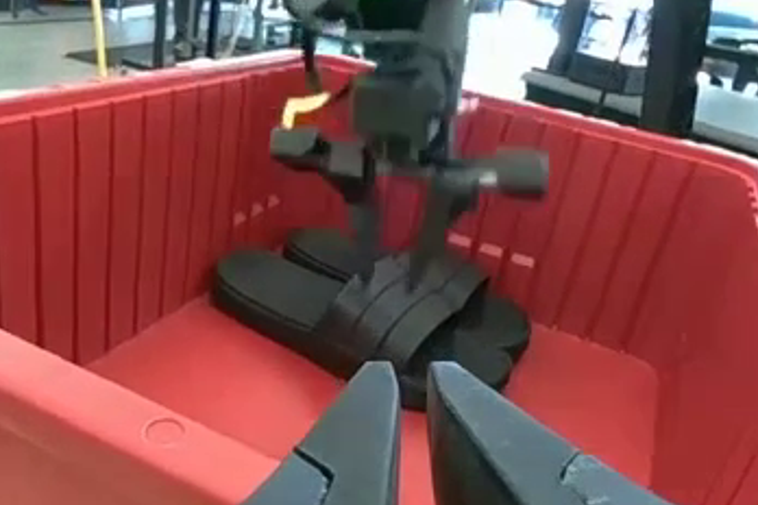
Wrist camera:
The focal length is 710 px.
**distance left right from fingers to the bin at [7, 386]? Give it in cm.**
Roughly 9.1 centimetres left.

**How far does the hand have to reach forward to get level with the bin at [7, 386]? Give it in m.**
About 0.051 metres, forward only.

